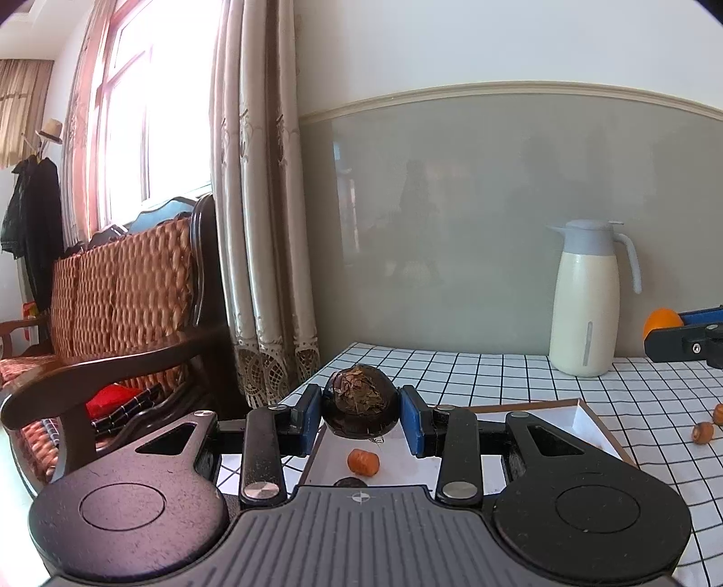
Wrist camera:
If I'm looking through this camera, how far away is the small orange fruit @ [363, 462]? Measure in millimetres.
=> 337 millimetres
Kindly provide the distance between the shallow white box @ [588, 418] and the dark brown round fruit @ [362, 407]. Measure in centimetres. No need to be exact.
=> 35 centimetres
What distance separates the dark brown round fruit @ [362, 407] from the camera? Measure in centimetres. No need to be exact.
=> 14 centimetres
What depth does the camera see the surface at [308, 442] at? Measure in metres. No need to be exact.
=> 0.11 metres
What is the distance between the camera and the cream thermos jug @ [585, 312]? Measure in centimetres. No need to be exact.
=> 48 centimetres
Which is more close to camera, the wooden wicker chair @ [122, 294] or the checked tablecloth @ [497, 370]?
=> the checked tablecloth
